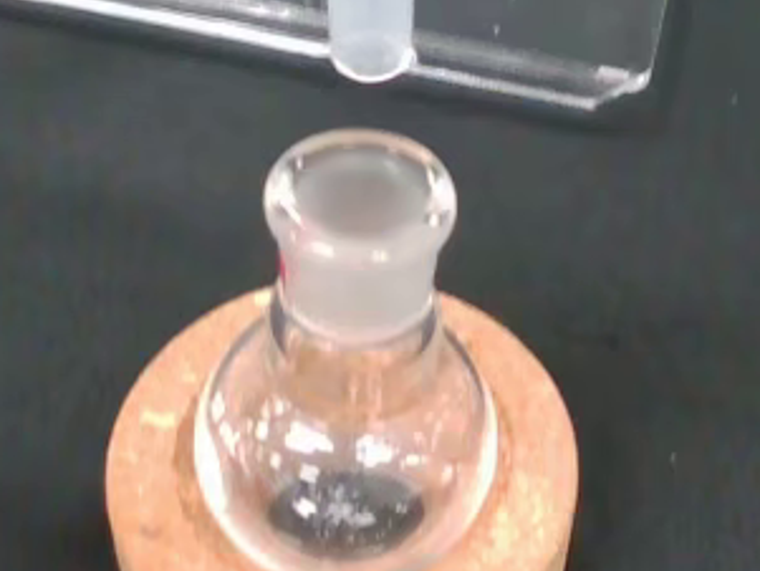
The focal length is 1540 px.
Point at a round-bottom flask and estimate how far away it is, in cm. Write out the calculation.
Pixel: (347, 413)
Opposite edges: (248, 329), (490, 403)
Span in the image = √((490 − 248)² + (403 − 329)²) = 253 px
Actual span ≈ 4.1 cm
Depth = focal length × actual span / span in the image = 1540 × 4.1 / 253 = 25.0 cm
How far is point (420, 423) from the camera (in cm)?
24.0
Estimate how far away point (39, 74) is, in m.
0.353
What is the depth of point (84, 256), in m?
0.318
